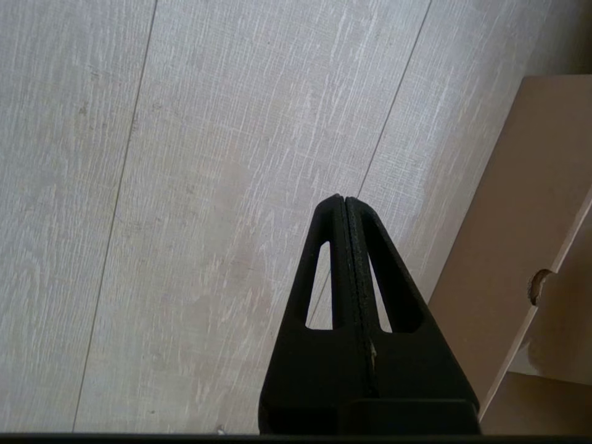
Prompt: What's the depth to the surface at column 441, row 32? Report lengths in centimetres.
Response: 35.1 centimetres

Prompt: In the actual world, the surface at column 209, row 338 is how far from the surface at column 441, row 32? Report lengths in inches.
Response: 14.5 inches

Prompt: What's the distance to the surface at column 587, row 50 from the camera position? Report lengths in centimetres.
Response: 35.9 centimetres

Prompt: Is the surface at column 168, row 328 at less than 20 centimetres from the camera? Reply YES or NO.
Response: NO

